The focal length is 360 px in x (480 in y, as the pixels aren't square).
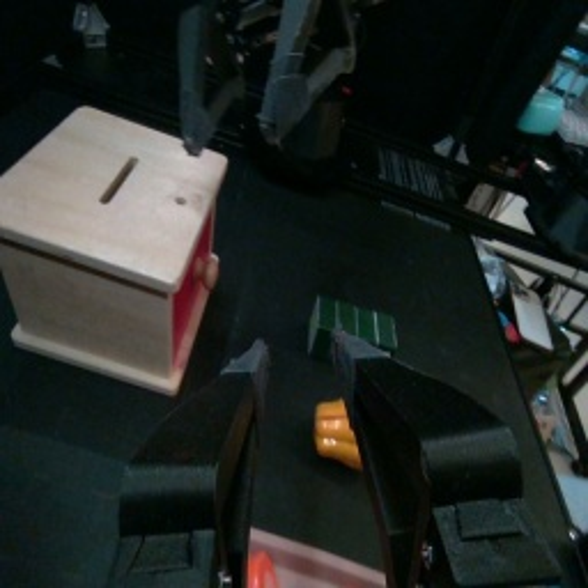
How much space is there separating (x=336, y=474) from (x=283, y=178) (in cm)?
36.8

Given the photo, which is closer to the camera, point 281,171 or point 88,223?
point 88,223

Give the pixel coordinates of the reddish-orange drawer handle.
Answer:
(205, 279)

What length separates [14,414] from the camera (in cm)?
28.6

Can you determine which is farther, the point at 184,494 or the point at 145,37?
the point at 145,37

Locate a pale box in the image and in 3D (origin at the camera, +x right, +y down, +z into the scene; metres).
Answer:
[104, 233], at (-0.143, -0.036, 0.268)

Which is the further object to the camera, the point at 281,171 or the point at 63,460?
the point at 281,171

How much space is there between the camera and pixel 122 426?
299mm

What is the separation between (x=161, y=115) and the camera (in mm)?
619

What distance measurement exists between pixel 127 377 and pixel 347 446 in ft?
0.652

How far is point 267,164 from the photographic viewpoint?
1.902ft

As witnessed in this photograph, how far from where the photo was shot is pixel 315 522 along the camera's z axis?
0.962 ft

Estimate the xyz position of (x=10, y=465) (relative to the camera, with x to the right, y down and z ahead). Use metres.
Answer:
(-0.212, 0.094, 0.265)

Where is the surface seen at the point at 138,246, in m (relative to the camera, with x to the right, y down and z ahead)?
(-0.117, -0.028, 0.268)

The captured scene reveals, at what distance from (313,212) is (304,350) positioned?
20.3cm

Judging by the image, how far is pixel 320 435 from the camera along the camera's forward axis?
311 mm

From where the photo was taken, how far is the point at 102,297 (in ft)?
0.922

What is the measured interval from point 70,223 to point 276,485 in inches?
8.77

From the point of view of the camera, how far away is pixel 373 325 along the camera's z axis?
37.2 cm
